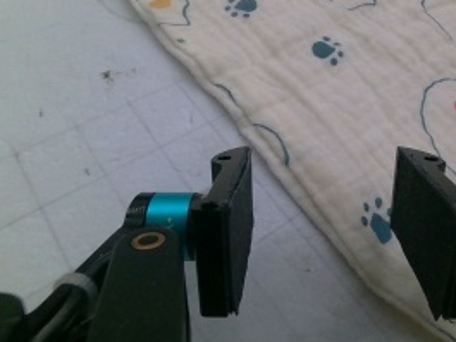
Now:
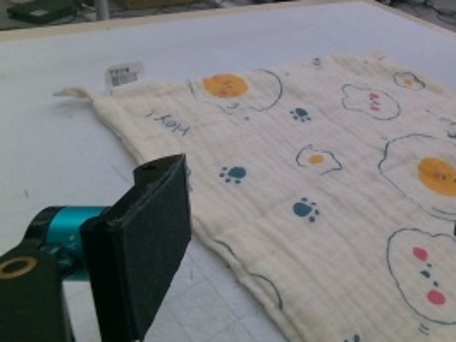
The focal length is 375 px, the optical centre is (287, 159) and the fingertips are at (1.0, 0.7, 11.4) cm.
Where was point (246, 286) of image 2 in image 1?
[247, 138]
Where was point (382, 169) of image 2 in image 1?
[427, 6]
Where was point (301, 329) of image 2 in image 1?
[311, 189]
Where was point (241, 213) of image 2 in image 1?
[248, 53]
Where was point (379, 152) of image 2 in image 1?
out of view
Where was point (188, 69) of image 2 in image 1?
out of view
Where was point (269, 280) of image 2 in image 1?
[274, 132]
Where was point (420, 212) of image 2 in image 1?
out of view
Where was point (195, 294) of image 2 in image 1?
[195, 139]
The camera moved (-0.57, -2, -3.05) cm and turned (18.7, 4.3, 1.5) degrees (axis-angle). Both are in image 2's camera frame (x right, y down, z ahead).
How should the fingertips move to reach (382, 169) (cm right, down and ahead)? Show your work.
In image 1: (427, 6)
Lens distortion: small
Corrected for the turn = (427, 6) rotated by (-18.7, -4.3, -1.5) degrees = (385, 135)
Shift in y = 135 - 169 = -34 px
Pixels from centre = 135 - 159 = -24 px
Depth = (focal length * move down - pixels from centre * move ahead) / shift = (375 * (-2) - (-24) * (-3.05)) / (-34) = (-750 - 73.2) / (-34) = -823.2 / (-34) = 24.2 cm
Right of the camera = (x - centre x) * depth / focal length = (382 - 287) * 24.2 / 375 = 6.1 cm
Down from the camera = (y - centre y) * depth / focal length = (169 - 159) * 24.2 / 375 = 0.6 cm
From the fingertips = (right, down, depth) - fingertips = (6.1, 0.6, 24.2) - (1.0, 0.7, 11.4) = (5.1, -0.1, 12.8) cm
Between the fingers? no
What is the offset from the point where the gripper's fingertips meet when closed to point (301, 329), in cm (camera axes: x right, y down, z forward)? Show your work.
In image 1: (311, 189)
Lens distortion: too large to triangulate
Depth ≈ 15.3 cm
Right of the camera = (x - centre x) * depth / focal length = (301 - 287) * 15.3 / 375 = 0.6 cm
Down from the camera = (y - centre y) * depth / focal length = (329 - 159) * 15.3 / 375 = 6.9 cm
From the fingertips = (right, down, depth) - fingertips = (0.6, 6.9, 15.3) - (1.0, 0.7, 11.4) = (-0.4, 6.2, 3.9) cm
Between the fingers? no
